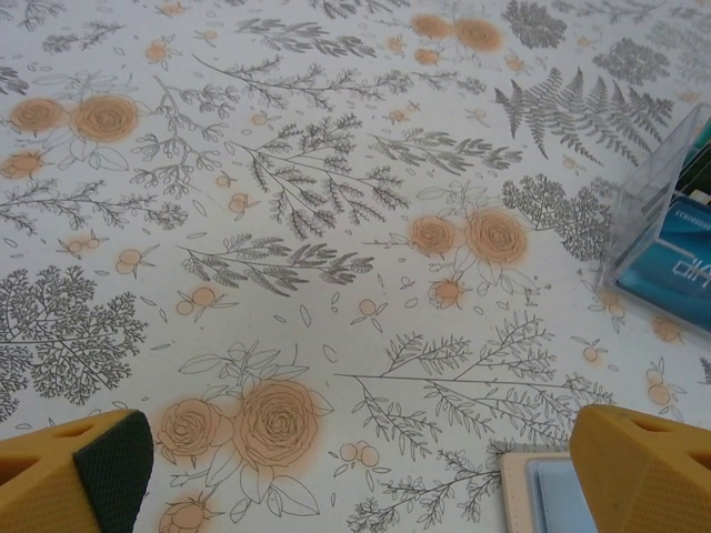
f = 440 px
Operator: Pixel (32, 77) — depth, in mm? Digits only.
Robot: 286
Operator: Find the real distance, not the image one, between pixel (32, 77) and pixel (569, 483). Report lengths in mm. Digits only.
Robot: 403
Operator: Roughly how far is pixel (317, 400) from pixel (648, 51) in the actual scene, in mm? Digits only.
Robot: 415
